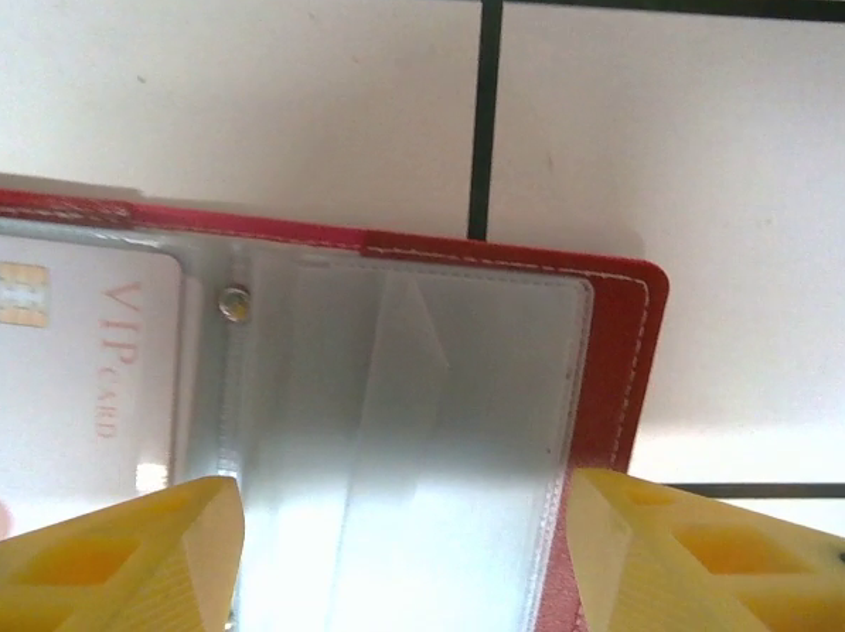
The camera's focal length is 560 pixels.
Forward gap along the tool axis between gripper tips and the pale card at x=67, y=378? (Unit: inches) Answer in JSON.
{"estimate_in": 0.7}
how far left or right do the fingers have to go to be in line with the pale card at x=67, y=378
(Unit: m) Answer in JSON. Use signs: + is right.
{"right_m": -0.062}
